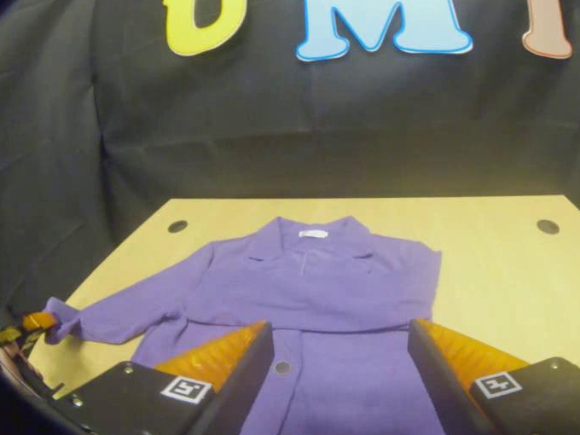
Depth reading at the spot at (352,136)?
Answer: 0.535 meters
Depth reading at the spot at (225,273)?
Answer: 0.449 meters
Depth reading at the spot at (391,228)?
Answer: 0.502 meters
